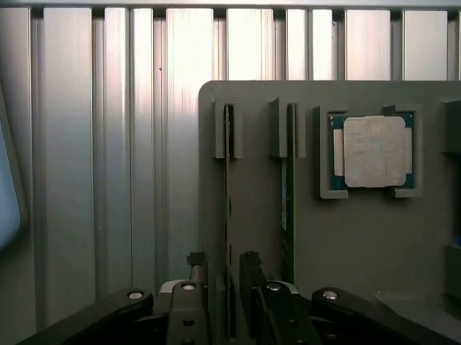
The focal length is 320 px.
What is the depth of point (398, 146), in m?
0.191
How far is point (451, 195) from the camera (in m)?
0.205
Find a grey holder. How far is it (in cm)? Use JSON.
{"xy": [261, 225], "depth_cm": 20.2}
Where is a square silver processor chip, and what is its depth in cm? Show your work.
Pixel: (370, 151)
Endpoints: (377, 116), (377, 187)
Size in the image = 187 - 116 = 71 px
True size ~ 4.3 cm
Distance = focal length * true size / size in the image = 320 * 4.3 / 71 = 19.4 cm
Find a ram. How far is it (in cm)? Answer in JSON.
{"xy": [227, 192], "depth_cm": 18.7}
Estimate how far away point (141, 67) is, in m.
0.207
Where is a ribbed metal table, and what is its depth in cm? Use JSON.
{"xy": [133, 161], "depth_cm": 20.7}
